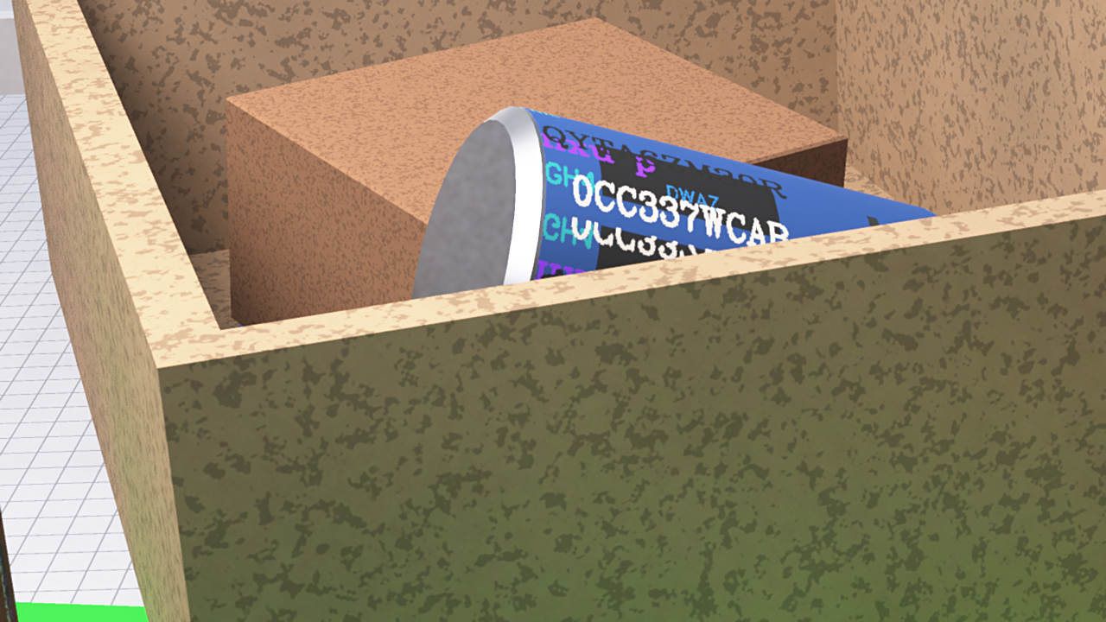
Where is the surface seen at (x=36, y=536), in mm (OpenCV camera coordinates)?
(-139, 61, 682)

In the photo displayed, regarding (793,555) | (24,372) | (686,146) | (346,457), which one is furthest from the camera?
(24,372)

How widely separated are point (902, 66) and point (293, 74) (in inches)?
8.12

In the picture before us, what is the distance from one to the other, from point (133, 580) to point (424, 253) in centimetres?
13.6

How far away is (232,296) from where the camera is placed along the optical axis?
27.91 inches

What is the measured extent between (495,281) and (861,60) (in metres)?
0.39

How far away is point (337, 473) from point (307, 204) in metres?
0.18

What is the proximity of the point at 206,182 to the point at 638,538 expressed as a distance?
0.39 meters

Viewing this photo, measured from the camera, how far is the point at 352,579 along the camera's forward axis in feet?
1.63

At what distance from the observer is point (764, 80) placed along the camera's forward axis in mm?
908

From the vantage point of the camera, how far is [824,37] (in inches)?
35.76

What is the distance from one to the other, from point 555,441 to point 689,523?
0.116ft

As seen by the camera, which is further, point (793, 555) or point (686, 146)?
point (686, 146)

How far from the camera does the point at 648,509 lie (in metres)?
0.51

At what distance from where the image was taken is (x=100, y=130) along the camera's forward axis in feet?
2.01

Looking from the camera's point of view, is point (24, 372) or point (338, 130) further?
point (24, 372)

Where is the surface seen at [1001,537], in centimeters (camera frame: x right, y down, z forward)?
(9.5, 4.8, 53.4)

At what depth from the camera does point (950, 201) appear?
831mm

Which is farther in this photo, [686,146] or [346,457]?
[686,146]

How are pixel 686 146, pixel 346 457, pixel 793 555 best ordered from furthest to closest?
pixel 686 146 > pixel 793 555 > pixel 346 457

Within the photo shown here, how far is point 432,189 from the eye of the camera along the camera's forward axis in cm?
63.1

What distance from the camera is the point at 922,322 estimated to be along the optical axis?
0.51 metres

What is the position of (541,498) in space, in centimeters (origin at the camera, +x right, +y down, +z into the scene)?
(-0.2, 3.7, 50.1)
